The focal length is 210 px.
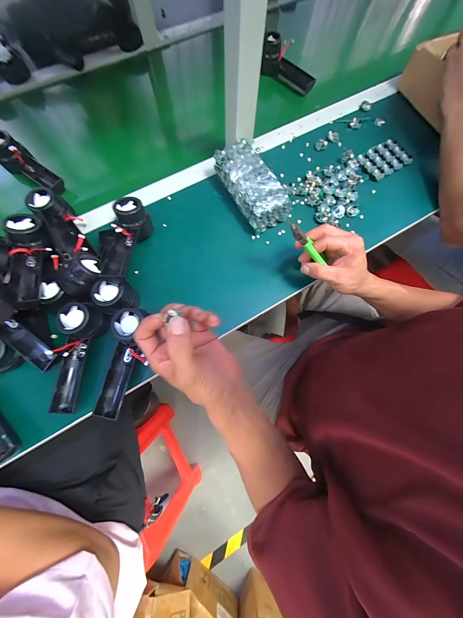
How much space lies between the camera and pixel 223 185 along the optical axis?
424 millimetres

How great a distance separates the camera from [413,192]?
44.1cm

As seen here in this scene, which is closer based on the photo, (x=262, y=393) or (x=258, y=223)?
(x=258, y=223)

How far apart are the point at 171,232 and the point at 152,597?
0.998 metres

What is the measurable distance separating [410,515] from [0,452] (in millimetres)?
472

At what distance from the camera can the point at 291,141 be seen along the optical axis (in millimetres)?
463

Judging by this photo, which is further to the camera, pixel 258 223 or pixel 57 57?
pixel 57 57

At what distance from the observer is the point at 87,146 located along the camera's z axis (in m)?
1.365

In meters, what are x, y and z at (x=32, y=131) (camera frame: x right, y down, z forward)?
(-1.334, -1.194, 1.432)

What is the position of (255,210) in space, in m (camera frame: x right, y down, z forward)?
(0.042, -0.173, 0.374)

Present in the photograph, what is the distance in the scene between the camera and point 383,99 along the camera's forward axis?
50.2 centimetres

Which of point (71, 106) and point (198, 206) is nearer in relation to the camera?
point (198, 206)

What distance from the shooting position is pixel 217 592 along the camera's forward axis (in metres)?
0.749

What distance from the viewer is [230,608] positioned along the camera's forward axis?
734 millimetres

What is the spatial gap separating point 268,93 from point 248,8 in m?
0.353

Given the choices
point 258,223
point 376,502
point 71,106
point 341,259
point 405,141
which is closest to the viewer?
point 376,502

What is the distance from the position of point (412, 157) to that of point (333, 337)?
1.366 ft

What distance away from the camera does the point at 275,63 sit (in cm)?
52.0

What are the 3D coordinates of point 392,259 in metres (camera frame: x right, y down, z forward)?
(0.552, -0.169, 0.730)

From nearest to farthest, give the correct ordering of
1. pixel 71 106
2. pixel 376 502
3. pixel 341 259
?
pixel 376 502
pixel 341 259
pixel 71 106

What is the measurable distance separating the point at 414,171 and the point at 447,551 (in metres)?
0.597

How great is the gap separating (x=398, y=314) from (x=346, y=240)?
0.574 feet

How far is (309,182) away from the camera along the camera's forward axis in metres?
0.436
